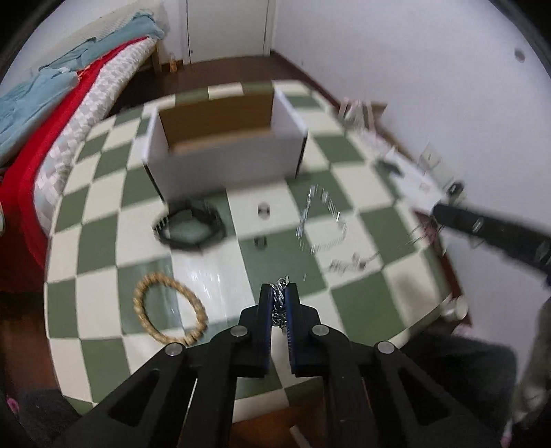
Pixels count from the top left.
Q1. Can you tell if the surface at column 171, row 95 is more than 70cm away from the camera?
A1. yes

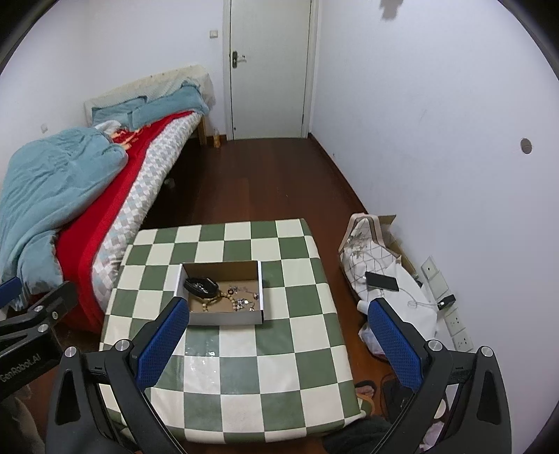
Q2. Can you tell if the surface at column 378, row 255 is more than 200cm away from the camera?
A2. no

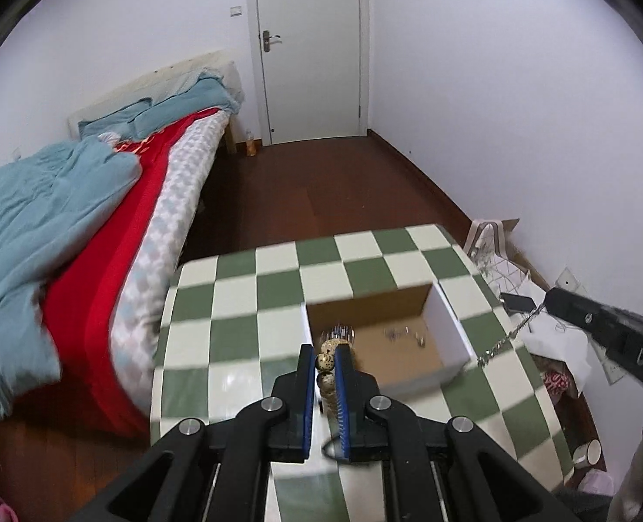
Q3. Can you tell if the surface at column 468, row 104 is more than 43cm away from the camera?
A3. yes

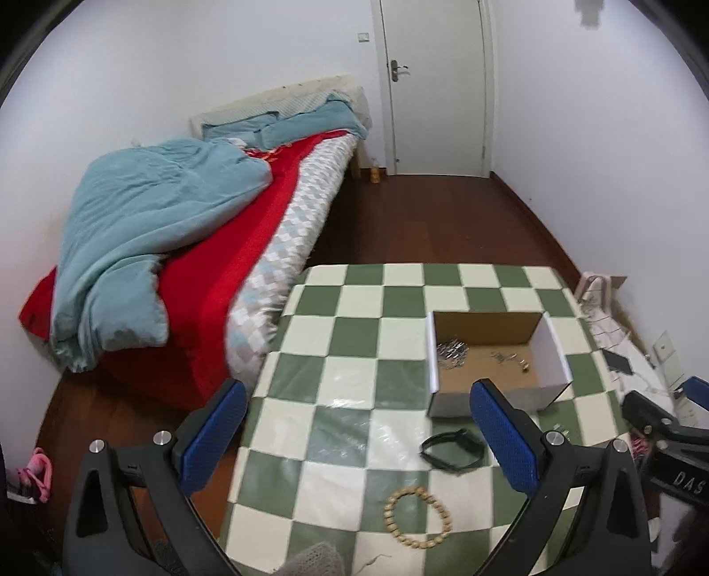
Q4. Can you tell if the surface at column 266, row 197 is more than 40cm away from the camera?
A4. yes

